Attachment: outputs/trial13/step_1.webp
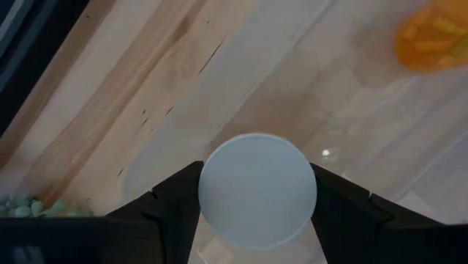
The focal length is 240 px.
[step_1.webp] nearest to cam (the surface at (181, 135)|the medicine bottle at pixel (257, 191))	The medicine bottle at pixel (257, 191)
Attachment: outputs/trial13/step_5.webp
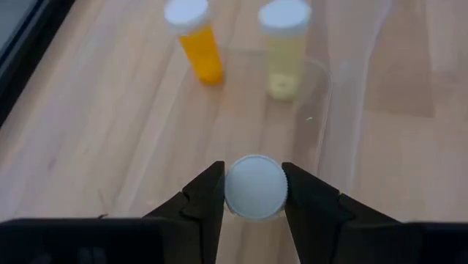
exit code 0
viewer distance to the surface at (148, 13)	22.9 cm
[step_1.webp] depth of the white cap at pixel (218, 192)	9.0 cm
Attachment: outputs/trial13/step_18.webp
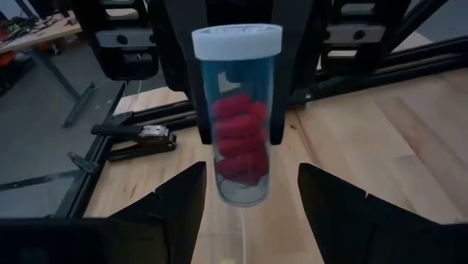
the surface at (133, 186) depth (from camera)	41.3 cm
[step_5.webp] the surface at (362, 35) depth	19.2 cm
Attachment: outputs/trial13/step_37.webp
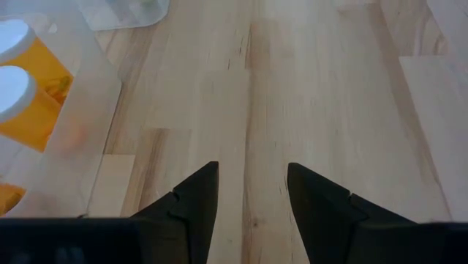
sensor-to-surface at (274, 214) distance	17.7 cm
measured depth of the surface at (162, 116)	22.3 cm
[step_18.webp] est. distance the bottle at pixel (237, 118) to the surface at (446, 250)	5.9 cm
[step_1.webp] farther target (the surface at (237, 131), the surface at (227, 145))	The surface at (237, 131)
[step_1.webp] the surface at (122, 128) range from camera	16.7 cm
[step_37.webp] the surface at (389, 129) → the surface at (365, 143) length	2.5 cm
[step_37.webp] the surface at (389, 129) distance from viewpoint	19.7 cm
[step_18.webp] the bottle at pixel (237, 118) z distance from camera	7.9 cm
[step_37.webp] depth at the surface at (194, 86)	23.6 cm
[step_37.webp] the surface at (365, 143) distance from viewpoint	19.4 cm
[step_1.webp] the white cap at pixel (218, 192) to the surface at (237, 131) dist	7.2 cm
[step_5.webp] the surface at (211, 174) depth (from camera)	9.0 cm
